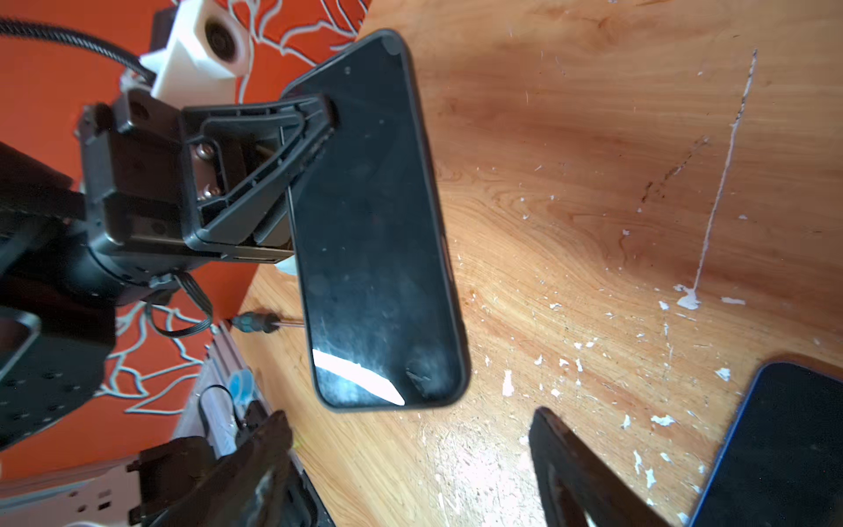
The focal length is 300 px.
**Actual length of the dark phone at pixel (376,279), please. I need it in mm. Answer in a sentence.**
From one end to the other, the dark phone at pixel (376,279) is roughly 142 millimetres.

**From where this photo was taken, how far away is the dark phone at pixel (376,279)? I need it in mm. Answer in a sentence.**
Relative to the camera, the dark phone at pixel (376,279) sits at a depth of 118 millimetres.

